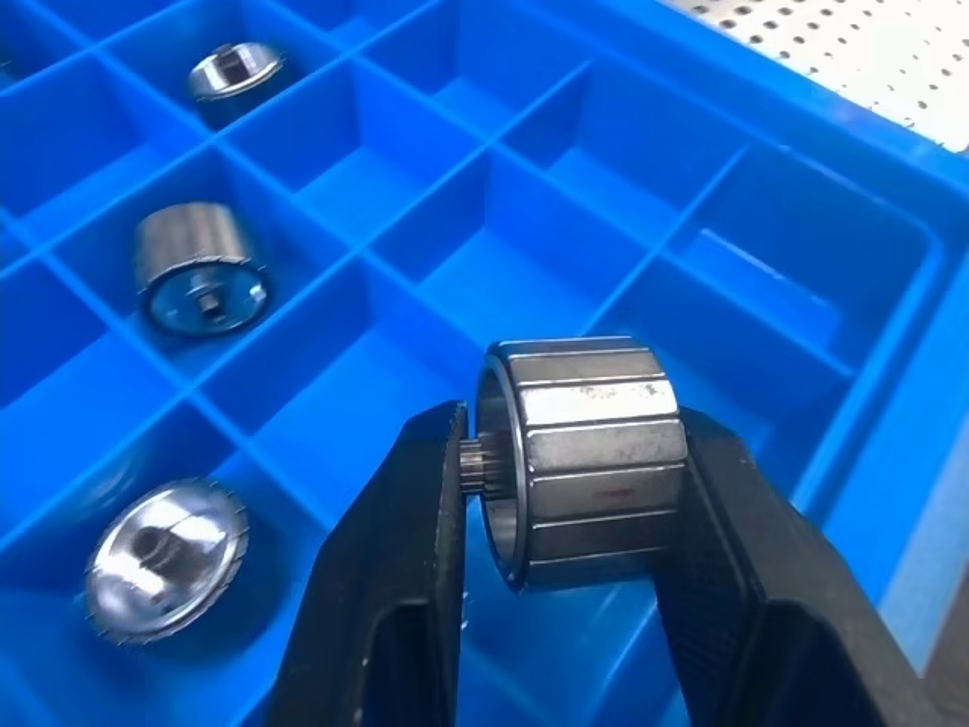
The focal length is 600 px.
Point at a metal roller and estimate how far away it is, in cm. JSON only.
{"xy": [573, 462], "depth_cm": 7.4}
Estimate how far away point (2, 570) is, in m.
0.11
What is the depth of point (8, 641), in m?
0.10
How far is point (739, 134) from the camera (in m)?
0.17
